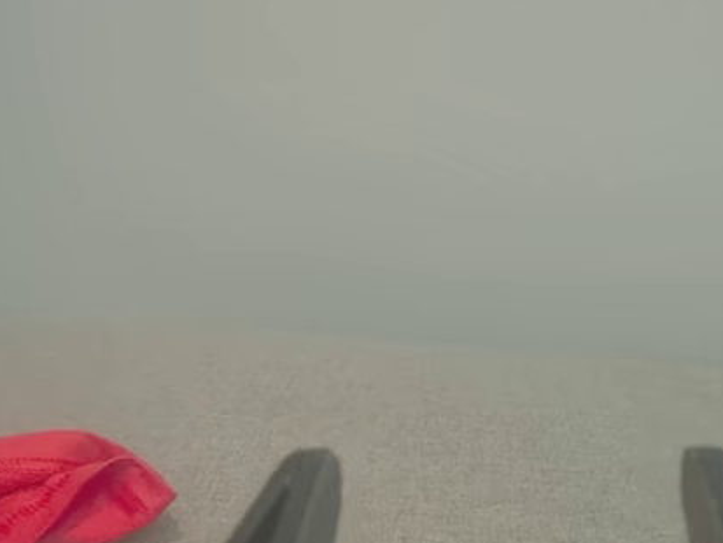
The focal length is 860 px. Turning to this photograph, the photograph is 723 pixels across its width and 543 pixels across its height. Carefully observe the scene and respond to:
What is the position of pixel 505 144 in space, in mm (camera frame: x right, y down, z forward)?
(118, -102, 704)

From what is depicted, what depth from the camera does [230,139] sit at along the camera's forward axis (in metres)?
0.740

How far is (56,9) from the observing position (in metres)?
0.728

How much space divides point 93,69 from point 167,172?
91 mm

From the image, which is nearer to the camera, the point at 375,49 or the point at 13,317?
the point at 375,49

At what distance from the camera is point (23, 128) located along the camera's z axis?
76.6 cm

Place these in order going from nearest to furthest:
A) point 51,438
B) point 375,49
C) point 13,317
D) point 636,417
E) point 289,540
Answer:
point 289,540 → point 51,438 → point 636,417 → point 375,49 → point 13,317

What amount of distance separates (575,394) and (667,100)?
0.354 metres

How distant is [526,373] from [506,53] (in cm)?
33.0

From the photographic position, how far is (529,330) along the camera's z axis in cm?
75.3

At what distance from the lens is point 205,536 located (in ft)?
1.011

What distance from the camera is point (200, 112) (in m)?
0.737

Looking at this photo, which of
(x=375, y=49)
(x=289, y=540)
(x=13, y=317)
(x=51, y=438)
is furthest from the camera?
(x=13, y=317)

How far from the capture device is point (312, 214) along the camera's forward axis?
2.464ft

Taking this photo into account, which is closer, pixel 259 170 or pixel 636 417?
pixel 636 417

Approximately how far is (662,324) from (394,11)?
1.117 ft

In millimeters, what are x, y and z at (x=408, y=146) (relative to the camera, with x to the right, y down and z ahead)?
(41, -100, 717)

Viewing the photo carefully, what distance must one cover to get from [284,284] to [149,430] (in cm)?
40.1

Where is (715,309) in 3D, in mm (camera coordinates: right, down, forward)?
(312, 29, 721)

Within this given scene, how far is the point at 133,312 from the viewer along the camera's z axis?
0.810 m

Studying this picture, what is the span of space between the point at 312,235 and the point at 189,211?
0.103 m

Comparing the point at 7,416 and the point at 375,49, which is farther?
the point at 375,49

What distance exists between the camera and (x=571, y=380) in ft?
1.393
